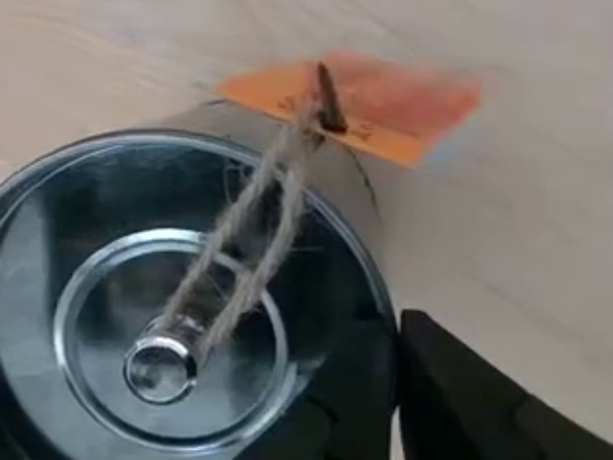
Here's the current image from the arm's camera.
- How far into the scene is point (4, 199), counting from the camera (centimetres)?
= 10.6
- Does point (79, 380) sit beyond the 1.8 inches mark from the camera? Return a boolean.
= True
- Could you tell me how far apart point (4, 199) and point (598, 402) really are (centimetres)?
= 17.4
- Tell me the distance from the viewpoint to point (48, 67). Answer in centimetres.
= 21.2
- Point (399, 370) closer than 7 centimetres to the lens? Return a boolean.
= False
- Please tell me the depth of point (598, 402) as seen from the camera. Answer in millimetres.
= 192
